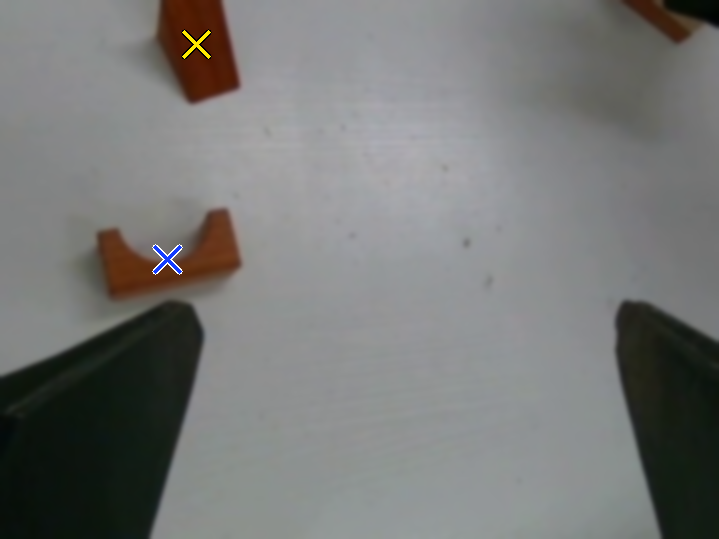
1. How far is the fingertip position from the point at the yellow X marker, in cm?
25.7 cm
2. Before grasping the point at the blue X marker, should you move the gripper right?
no
